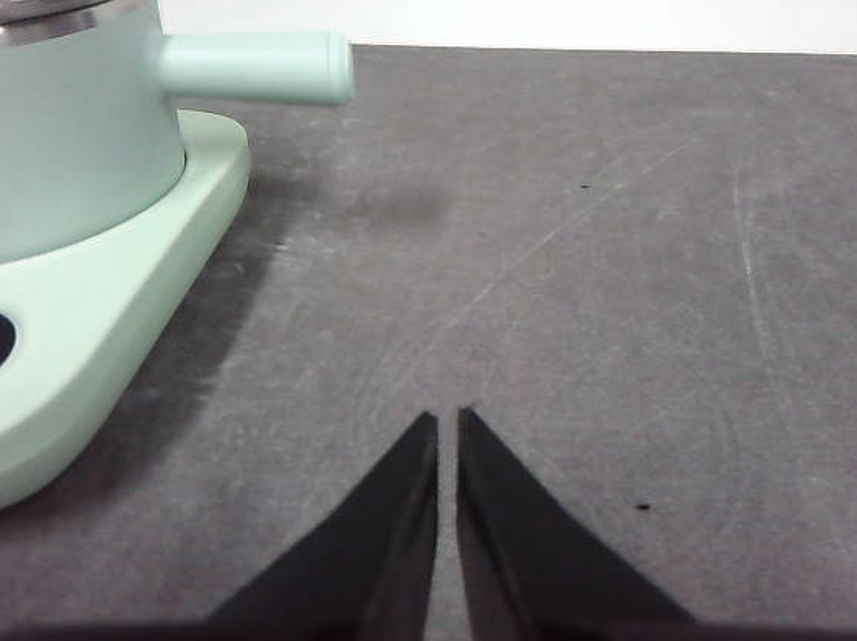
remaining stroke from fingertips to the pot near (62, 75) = 0.163 metres
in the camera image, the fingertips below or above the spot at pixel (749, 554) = above
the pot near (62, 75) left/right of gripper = left
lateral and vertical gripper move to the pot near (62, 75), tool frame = 0.141 metres to the left / 0.045 metres up
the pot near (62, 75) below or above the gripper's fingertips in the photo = above
